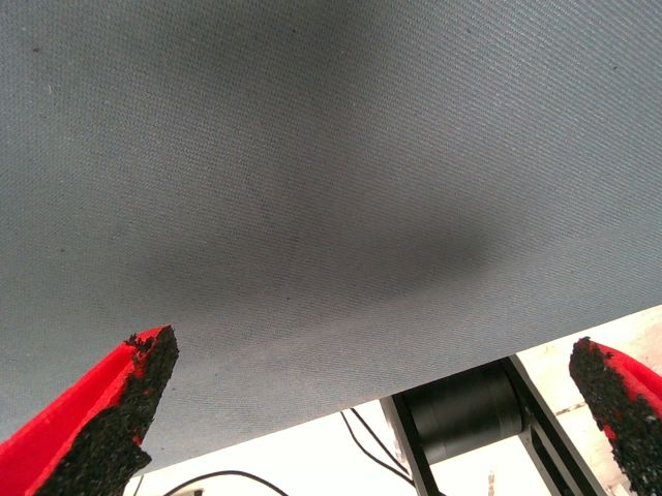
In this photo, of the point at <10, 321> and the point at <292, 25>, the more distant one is the point at <10, 321>.
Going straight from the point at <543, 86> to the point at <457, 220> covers 0.048 meters.
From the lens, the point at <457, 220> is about 0.141 meters away.
